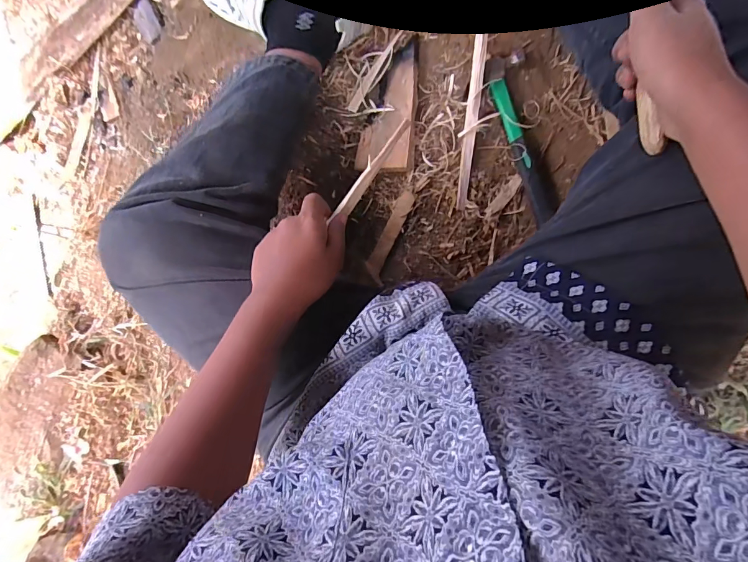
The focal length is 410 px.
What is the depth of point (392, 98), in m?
0.616
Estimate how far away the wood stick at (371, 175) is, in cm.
52.3
